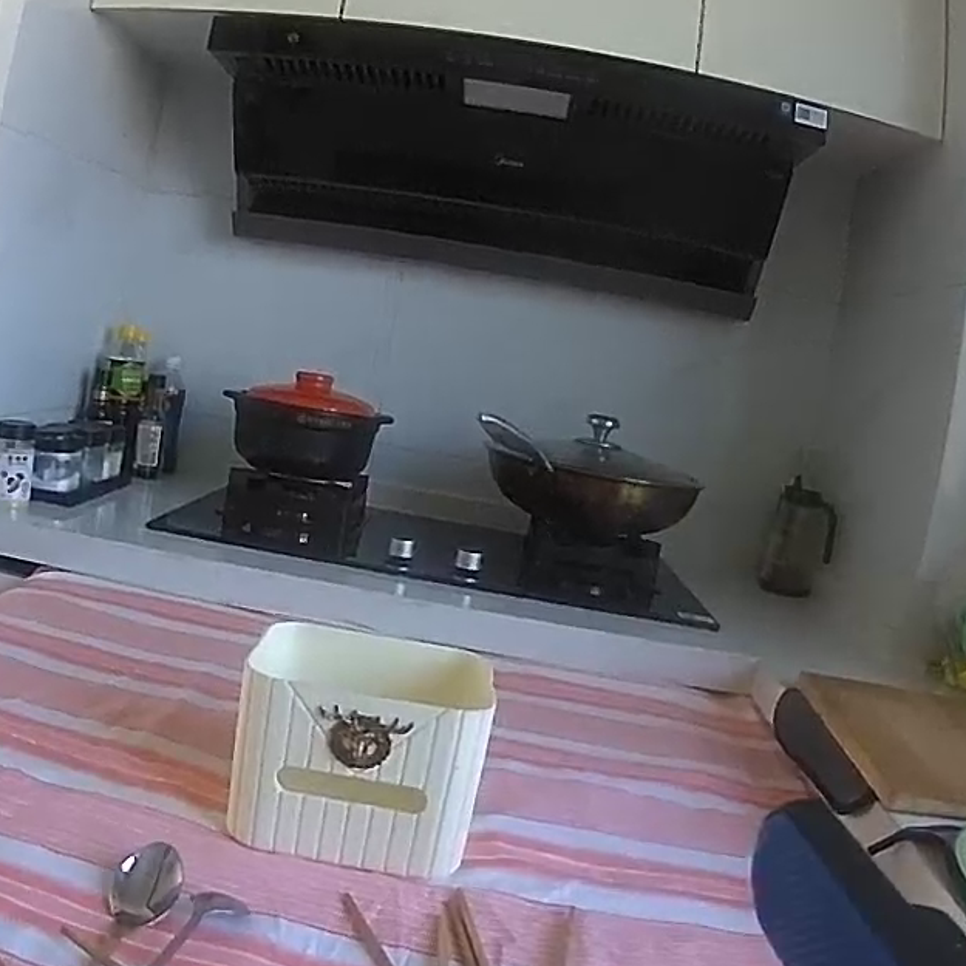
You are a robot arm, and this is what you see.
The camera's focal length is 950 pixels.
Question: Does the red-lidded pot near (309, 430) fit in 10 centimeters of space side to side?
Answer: no

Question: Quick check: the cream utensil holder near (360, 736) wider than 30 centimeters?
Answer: no

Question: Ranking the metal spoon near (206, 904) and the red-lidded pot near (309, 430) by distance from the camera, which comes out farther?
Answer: red-lidded pot

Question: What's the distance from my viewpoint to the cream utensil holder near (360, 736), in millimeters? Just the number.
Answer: 584

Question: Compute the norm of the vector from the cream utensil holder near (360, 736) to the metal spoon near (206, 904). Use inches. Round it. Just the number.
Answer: 6

